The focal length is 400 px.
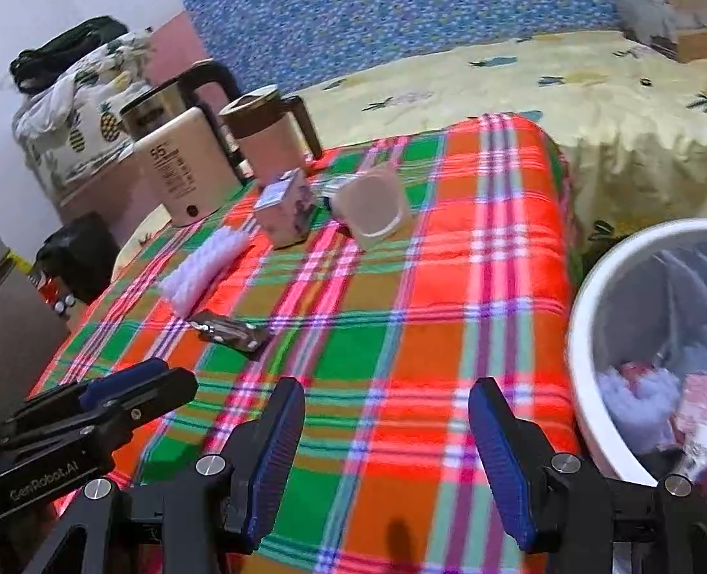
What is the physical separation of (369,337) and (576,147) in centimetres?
48.2

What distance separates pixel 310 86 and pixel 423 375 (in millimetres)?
1529

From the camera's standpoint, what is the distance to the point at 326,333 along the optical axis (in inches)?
10.96

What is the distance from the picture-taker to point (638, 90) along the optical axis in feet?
1.940

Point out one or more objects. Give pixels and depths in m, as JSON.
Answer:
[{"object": "white bin", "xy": [587, 326], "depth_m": 0.196}]

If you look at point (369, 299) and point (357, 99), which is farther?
point (357, 99)

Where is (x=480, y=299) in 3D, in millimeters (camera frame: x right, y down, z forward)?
(82, 8, 248)

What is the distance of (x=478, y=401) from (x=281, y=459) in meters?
0.058

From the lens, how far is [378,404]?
0.714 feet

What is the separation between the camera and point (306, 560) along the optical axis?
15.9 cm

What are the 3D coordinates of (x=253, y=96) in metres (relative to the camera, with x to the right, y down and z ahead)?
(-0.138, -0.255, 0.480)

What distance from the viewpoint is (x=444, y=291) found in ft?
0.874

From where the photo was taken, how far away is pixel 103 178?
1.096m

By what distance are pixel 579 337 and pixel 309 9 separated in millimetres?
1545

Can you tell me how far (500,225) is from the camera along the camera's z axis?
29.8cm

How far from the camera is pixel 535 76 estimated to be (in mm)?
827

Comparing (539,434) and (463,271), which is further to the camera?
(463,271)

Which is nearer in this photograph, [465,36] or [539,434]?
[539,434]
